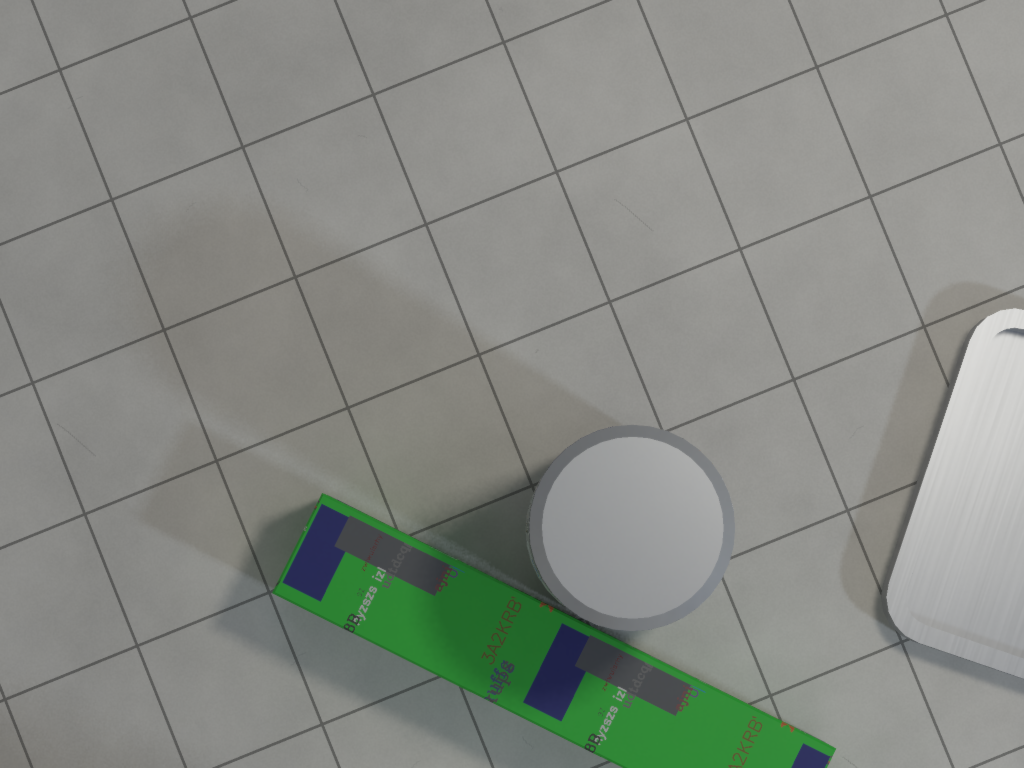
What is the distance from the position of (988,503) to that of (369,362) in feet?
0.745

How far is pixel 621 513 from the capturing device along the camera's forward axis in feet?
3.283

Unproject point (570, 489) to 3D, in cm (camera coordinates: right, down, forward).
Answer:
(1.9, 3.4, 100.1)

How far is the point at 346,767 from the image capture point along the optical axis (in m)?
1.117

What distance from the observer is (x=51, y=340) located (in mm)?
1125

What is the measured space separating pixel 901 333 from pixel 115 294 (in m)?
0.283

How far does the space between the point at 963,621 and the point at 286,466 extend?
24.8 cm

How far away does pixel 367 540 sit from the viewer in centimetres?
107.8

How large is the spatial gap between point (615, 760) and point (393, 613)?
91mm

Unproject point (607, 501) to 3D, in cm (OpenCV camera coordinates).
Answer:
(3.0, 3.8, 100.1)

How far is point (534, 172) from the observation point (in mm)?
1129

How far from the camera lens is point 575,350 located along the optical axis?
1126 millimetres

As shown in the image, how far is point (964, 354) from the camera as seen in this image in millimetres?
1112

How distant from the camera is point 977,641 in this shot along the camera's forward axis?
1.118 metres
